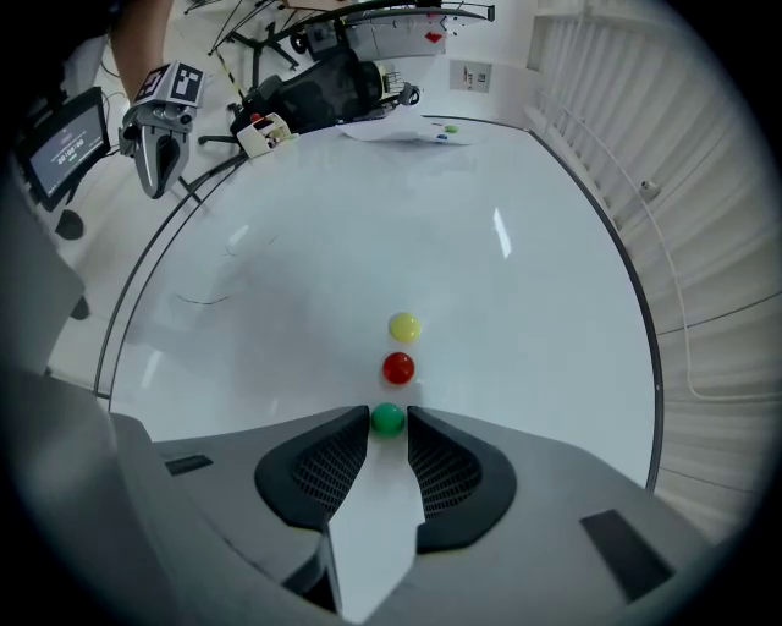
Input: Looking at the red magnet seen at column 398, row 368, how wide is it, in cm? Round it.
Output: Approximately 2 cm.
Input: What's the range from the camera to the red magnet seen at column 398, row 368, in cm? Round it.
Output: Maybe 12 cm.
